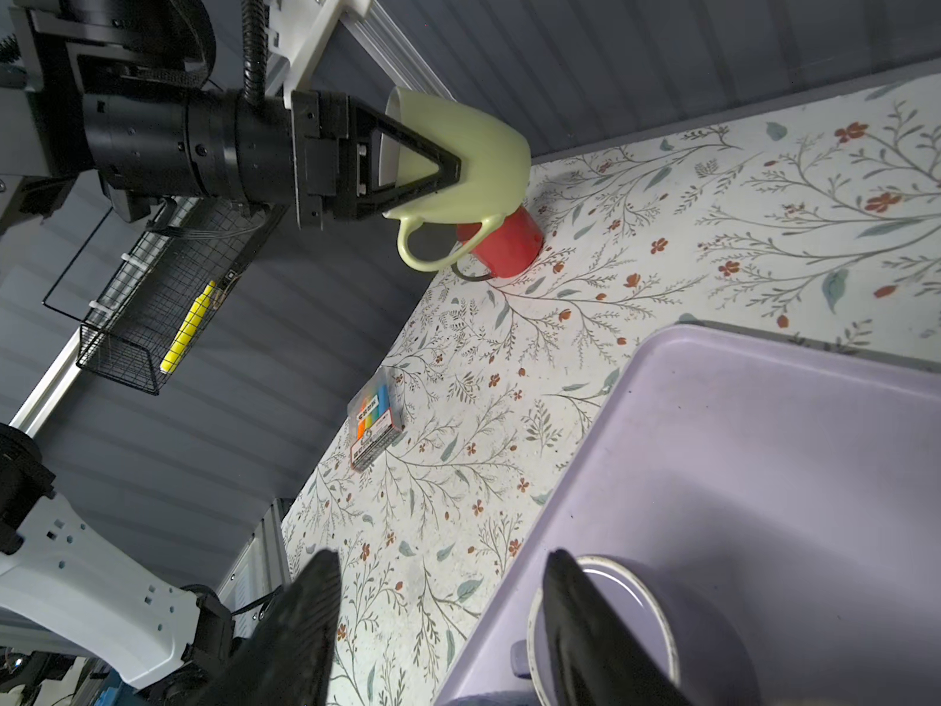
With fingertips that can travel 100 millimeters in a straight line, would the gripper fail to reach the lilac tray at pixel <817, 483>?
Yes

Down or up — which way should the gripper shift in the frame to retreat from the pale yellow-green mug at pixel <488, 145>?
down

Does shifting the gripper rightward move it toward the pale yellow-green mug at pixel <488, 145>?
Yes

